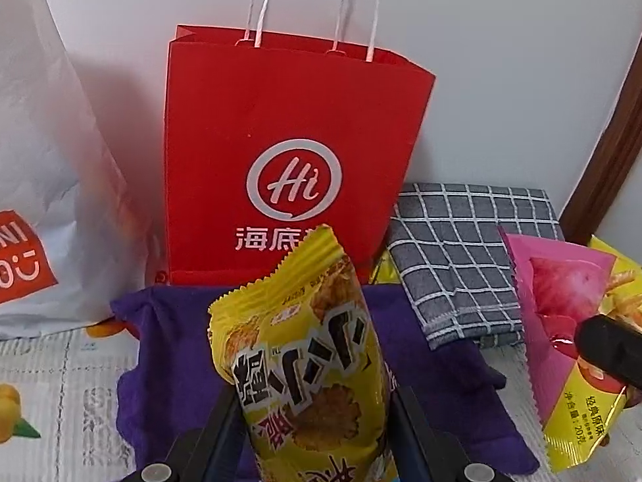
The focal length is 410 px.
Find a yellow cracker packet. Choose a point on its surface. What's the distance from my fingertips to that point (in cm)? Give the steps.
Where the fingertips would meet: pixel (314, 398), depth ≈ 13.1 cm
Yellow cracker packet: pixel (304, 384), depth ≈ 9.0 cm
Forward = object depth - fingertip depth = 9.0 - 13.1 = -4.1 cm
Right of the fingertips ≈ -0.2 cm
Down from the fingertips ≈ -1.4 cm
Total distance = √(forward² + right² + down²) = √((-4.1)² + (-0.2)² + (-1.4)²) = 4.3 cm
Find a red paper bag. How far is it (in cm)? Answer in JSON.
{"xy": [295, 152], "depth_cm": 32.5}
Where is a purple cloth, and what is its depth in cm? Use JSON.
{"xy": [164, 363], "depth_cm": 34.4}
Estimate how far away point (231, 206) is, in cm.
34.8
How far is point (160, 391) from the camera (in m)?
0.317
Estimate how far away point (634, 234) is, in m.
0.542
